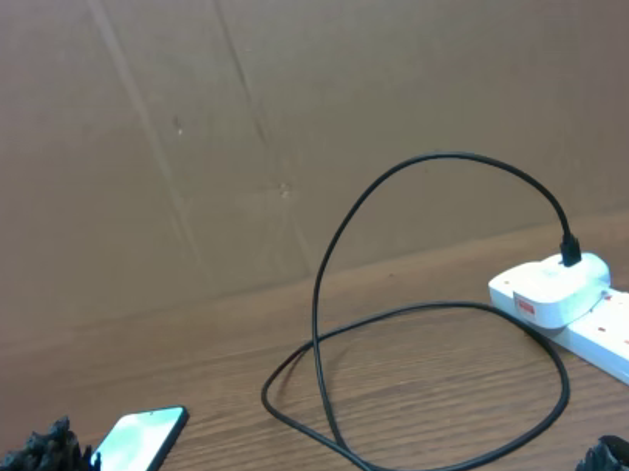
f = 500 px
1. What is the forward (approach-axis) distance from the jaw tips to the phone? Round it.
0.26 meters
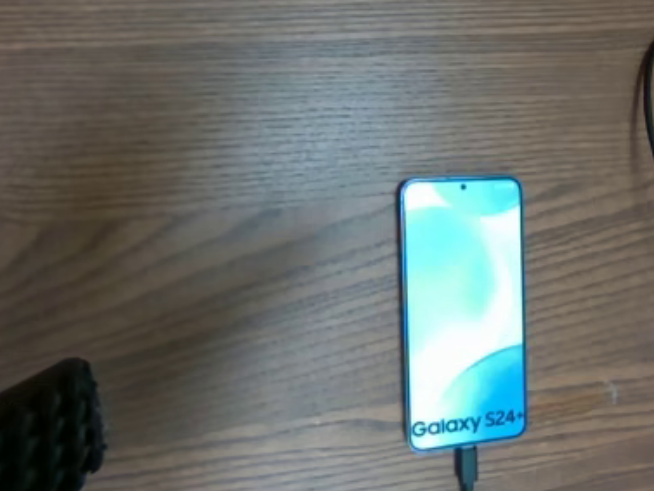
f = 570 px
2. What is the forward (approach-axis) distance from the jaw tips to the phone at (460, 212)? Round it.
0.22 meters
